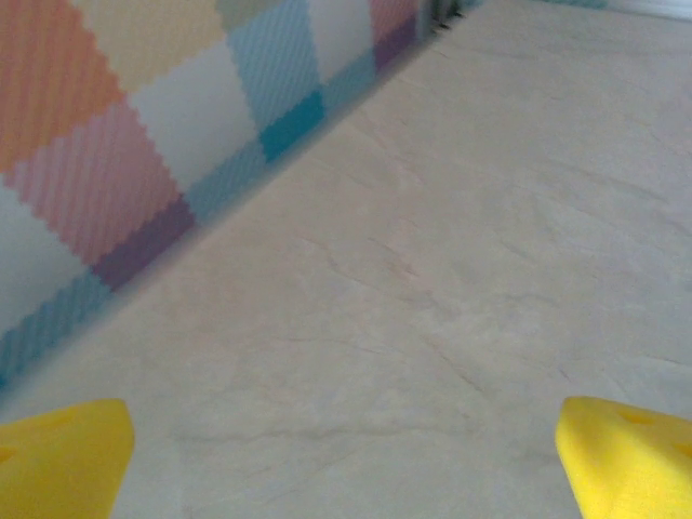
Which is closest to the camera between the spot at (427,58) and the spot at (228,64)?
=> The spot at (228,64)
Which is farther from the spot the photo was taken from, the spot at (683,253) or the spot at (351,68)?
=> The spot at (351,68)
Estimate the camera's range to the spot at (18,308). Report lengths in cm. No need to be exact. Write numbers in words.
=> Twenty-seven centimetres
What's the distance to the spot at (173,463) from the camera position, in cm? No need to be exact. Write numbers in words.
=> Twenty centimetres
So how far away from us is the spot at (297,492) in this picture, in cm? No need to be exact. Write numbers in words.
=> Eighteen centimetres
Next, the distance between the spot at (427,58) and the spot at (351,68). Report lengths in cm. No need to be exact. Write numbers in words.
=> Nine centimetres
